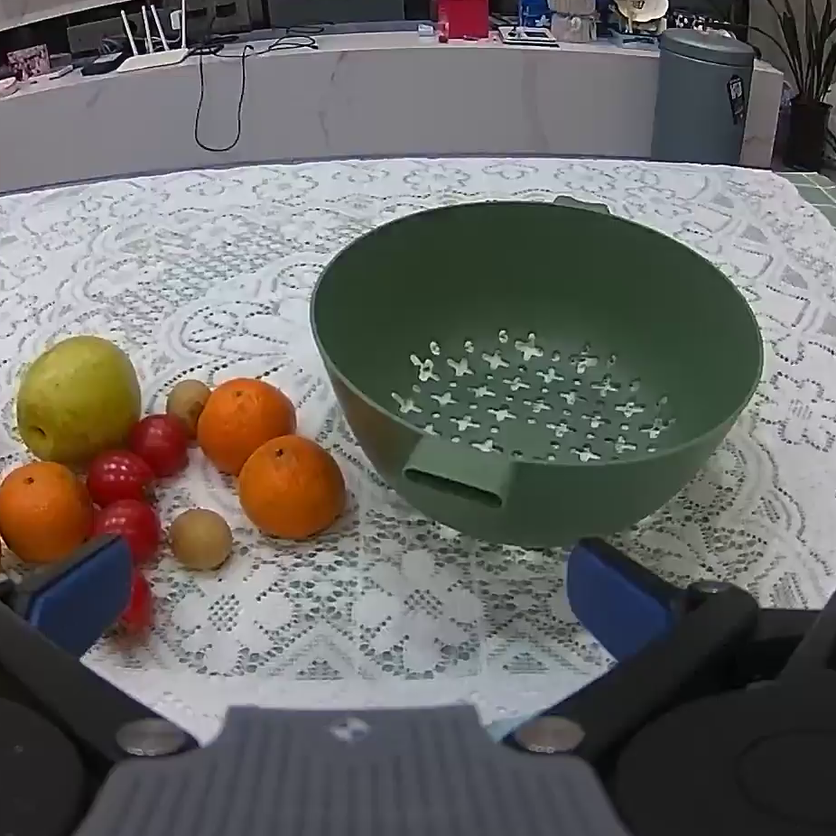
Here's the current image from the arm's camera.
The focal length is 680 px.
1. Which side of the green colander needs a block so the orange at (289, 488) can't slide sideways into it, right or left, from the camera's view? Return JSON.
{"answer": "left"}
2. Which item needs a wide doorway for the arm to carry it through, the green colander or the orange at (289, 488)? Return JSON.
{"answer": "the green colander"}
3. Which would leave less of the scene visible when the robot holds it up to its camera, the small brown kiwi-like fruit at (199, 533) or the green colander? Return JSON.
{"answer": "the green colander"}
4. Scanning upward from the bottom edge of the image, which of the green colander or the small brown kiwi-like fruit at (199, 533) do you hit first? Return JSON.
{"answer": "the small brown kiwi-like fruit"}
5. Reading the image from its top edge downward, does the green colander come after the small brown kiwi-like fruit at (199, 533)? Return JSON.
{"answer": "no"}
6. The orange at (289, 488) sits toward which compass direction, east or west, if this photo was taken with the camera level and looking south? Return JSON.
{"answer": "east"}
